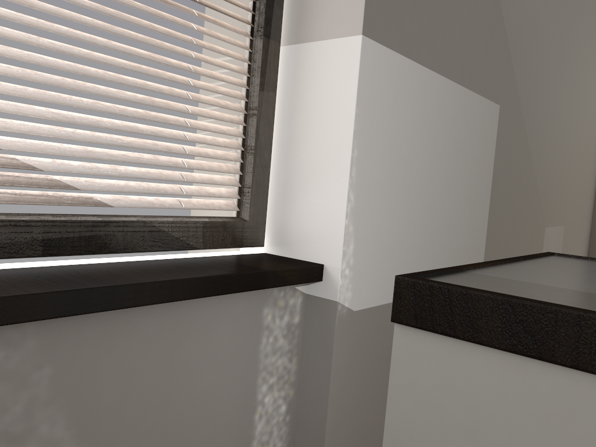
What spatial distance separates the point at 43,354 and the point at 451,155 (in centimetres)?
149

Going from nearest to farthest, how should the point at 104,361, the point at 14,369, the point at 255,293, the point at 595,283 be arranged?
the point at 595,283 → the point at 14,369 → the point at 104,361 → the point at 255,293

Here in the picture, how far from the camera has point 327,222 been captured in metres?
1.44

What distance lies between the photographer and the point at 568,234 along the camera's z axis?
349cm

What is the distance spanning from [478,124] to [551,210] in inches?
51.8

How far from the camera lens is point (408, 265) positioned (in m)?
1.72

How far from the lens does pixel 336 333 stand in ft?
4.69

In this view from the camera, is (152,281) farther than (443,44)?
No

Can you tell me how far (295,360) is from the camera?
1.49 m

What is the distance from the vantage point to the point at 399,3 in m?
1.50

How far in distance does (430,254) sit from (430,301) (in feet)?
4.38

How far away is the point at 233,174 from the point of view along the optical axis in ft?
5.51

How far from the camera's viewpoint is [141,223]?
1.22 m

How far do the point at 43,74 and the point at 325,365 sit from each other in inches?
39.4

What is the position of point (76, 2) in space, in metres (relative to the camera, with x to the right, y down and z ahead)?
(-0.46, -0.46, 1.08)

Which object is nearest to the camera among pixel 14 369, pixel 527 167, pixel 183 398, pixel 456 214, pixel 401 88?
pixel 14 369

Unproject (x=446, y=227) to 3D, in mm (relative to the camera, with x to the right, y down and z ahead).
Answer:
(551, 16, 1921)

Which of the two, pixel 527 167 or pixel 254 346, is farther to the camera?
pixel 527 167

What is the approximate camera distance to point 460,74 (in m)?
1.87

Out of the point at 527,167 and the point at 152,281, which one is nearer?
the point at 152,281

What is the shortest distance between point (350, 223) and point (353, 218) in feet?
0.05

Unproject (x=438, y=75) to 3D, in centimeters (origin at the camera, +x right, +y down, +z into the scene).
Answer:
(47, -50, 174)

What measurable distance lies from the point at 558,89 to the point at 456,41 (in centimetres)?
141
